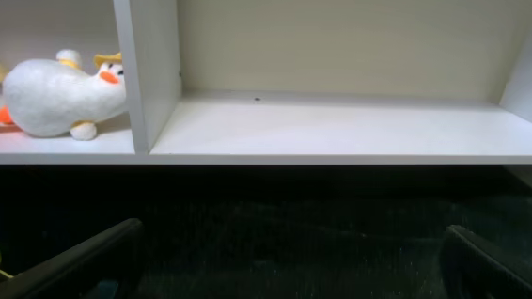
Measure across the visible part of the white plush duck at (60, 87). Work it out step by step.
True size ≈ 8.9 cm
Edge pixels: (57, 135), (64, 49)
Size in the image = sqrt((64 - 57)^2 + (135 - 49)^2) = 86 px
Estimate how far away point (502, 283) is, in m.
0.070
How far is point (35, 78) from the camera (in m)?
0.288
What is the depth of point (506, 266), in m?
0.069
